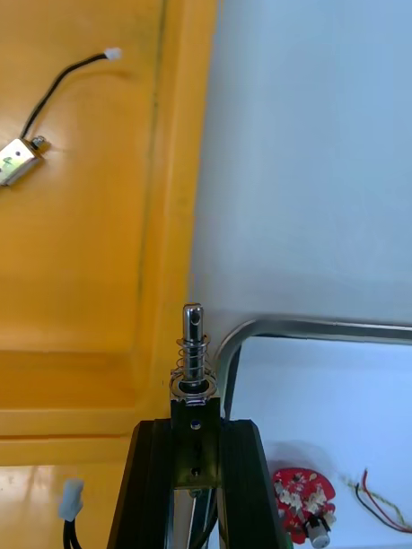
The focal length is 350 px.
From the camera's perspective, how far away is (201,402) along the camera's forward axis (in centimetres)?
9.9

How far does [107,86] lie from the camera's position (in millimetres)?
219

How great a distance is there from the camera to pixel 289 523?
1.009 feet

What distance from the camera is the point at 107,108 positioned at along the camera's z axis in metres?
0.222

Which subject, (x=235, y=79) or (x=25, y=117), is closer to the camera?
(x=25, y=117)

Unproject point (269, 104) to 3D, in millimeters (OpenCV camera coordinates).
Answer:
(45, -121, 248)

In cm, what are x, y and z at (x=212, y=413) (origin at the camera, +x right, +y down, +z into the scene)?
(0.2, 3.9, 9.9)

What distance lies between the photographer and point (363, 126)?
0.874ft

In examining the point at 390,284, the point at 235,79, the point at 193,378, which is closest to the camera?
the point at 193,378

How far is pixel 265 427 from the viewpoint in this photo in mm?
290

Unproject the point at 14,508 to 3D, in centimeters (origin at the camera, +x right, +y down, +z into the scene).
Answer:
(-13.8, 16.9, 25.4)

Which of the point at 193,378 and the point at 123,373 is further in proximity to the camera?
the point at 123,373

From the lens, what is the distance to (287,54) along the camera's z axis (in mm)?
244

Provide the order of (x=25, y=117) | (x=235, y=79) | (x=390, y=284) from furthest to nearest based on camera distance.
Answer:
(x=390, y=284) → (x=235, y=79) → (x=25, y=117)

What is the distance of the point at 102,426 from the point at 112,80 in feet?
0.684

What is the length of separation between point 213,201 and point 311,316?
0.121 meters

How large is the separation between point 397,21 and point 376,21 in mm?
17

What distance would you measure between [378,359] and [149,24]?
1.014 ft

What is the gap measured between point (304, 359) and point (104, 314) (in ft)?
0.530

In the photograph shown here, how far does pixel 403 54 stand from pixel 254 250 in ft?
0.616

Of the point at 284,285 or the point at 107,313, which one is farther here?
the point at 284,285

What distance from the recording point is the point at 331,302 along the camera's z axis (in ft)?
0.940

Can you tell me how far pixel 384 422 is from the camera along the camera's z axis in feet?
1.044
